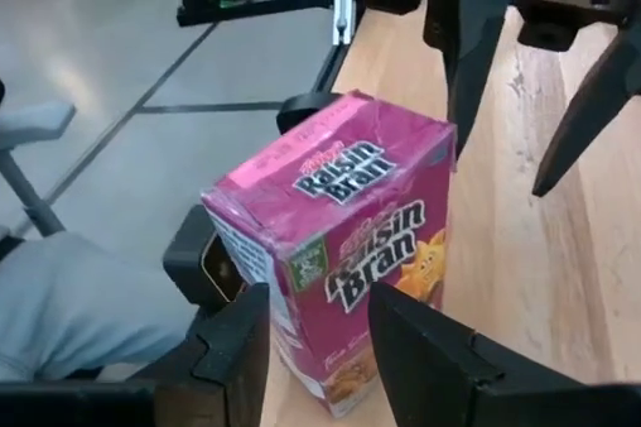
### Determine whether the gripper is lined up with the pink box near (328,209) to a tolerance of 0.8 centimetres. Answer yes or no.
no

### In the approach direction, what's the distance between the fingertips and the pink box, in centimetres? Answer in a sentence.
The fingertips would come level with the pink box after a forward move of 1.8 centimetres.

